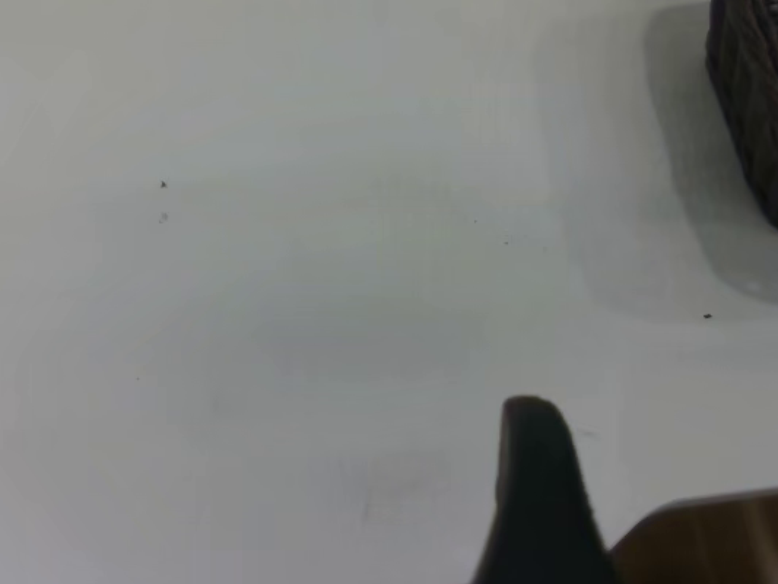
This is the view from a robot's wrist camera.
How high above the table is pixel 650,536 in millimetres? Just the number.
0
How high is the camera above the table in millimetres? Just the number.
416
